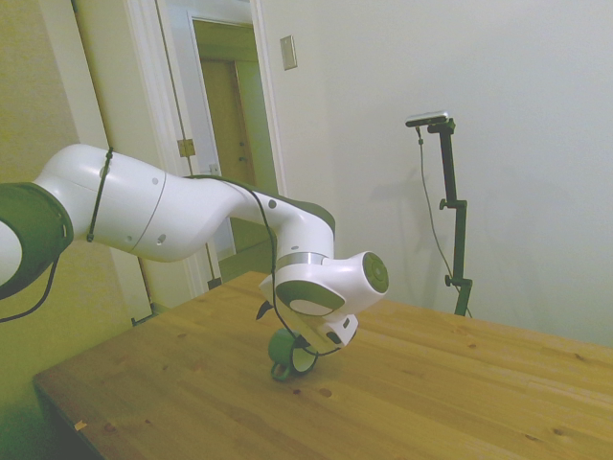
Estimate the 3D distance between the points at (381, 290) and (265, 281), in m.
0.244
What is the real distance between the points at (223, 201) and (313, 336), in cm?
36.5
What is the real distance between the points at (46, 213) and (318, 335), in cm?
51.4
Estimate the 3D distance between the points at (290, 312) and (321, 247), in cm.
20.6
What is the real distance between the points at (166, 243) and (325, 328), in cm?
34.5
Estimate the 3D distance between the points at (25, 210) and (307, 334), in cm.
53.4
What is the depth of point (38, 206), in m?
0.341
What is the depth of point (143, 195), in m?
0.411
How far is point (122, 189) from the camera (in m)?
0.399
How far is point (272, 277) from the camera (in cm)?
71.7
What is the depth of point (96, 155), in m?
0.399
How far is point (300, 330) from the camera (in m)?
0.749
